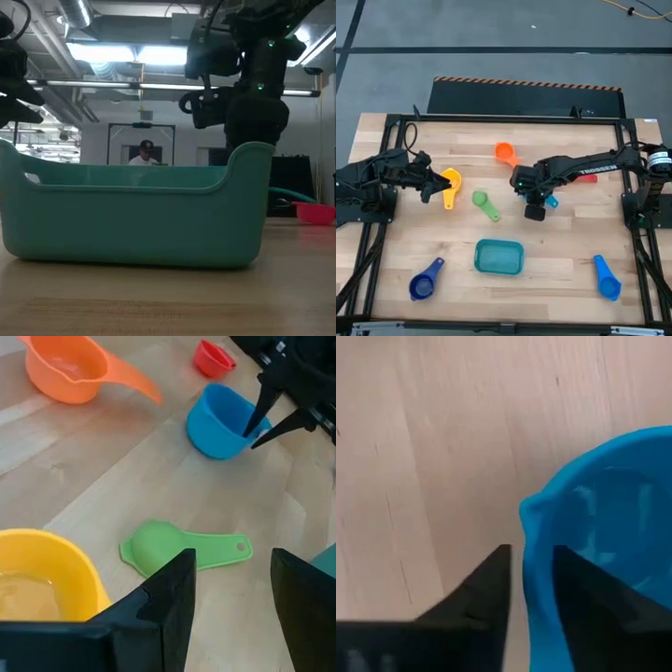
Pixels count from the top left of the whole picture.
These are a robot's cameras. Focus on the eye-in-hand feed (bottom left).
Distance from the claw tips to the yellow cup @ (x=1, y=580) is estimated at 15.7 cm.
